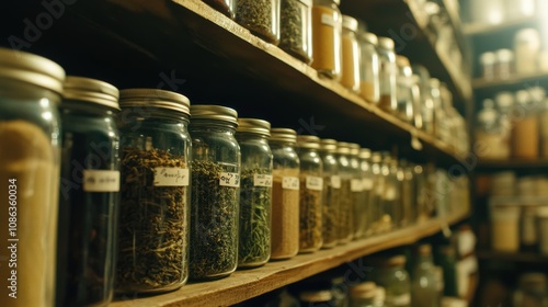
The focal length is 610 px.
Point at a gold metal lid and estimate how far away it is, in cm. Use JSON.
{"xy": [155, 100], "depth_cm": 62.3}
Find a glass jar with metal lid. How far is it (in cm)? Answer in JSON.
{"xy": [152, 192], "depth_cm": 60.2}
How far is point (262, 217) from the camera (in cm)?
77.6
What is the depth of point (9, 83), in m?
0.468
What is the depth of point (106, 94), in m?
0.546
